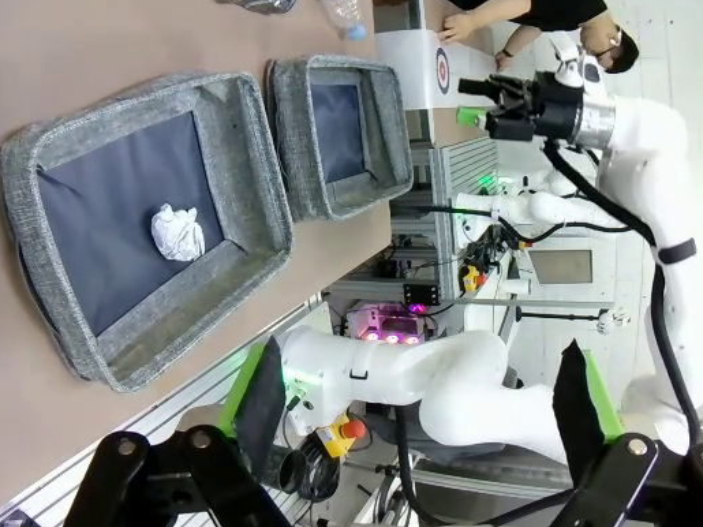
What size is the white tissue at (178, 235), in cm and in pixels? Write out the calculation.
True span ≈ 5.6 cm
Opposite edges: (178, 210), (178, 260)
Span in the image = 260 - 210 = 50 px
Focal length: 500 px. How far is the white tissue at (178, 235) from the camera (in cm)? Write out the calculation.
Depth = focal length * true span / span in the image = 500 * 5.6 / 50 = 56.0 cm
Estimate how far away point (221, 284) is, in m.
0.587
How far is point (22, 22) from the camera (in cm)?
35.9
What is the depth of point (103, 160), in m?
0.458
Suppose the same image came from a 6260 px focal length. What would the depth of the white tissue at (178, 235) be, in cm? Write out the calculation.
Depth = focal length * true span / span in the image = 6260 * 5.6 / 50 = 701.1 cm
